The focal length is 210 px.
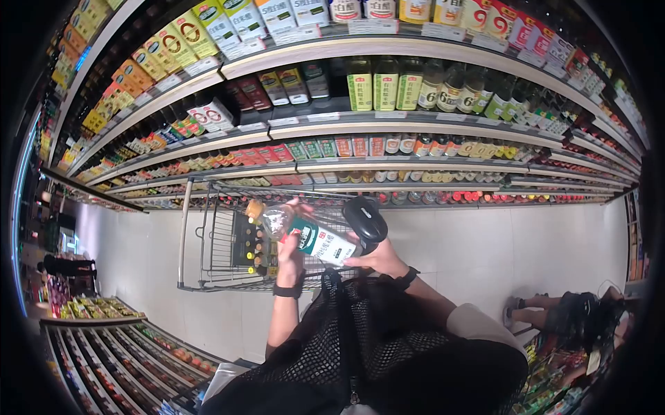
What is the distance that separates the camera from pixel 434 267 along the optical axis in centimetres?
137.0

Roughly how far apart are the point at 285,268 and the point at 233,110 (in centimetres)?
55.8

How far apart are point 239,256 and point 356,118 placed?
79.5cm

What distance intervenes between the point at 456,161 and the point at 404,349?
842 mm

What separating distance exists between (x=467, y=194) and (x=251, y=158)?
1338 mm

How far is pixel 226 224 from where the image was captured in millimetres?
899

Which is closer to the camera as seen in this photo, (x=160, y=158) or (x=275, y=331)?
(x=275, y=331)

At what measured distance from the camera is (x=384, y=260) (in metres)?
0.425

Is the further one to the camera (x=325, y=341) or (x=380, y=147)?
(x=380, y=147)

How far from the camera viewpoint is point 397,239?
1.347m

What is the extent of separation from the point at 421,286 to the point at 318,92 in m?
0.604

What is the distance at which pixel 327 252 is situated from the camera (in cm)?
40.7

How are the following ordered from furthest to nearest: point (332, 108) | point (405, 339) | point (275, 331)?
1. point (332, 108)
2. point (275, 331)
3. point (405, 339)

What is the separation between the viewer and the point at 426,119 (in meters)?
0.573

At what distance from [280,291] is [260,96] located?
1.854ft

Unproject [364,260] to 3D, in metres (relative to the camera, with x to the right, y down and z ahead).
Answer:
(0.070, 0.117, 0.422)

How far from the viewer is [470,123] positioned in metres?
0.555

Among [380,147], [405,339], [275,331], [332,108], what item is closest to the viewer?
[405,339]

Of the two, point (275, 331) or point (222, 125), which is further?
point (222, 125)

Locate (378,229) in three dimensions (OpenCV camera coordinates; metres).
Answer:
(0.092, 0.048, 0.396)

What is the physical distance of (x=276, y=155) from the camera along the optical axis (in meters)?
0.859

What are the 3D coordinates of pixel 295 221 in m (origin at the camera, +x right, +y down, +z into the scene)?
(-0.061, 0.031, 0.369)

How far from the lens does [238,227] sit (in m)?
0.960
